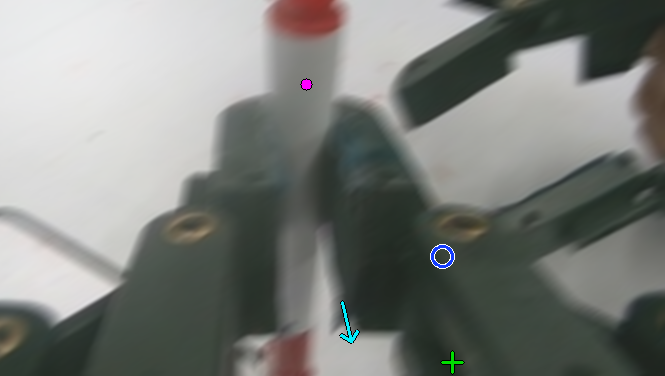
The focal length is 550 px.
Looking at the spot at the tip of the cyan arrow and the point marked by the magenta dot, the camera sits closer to the point marked by the magenta dot.
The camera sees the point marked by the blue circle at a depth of 0.071 metres.
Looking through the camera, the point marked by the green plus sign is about 0.078 metres away.
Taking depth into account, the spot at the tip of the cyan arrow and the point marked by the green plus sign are 0.106 metres apart.
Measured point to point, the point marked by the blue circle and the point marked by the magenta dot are 0.037 metres apart.
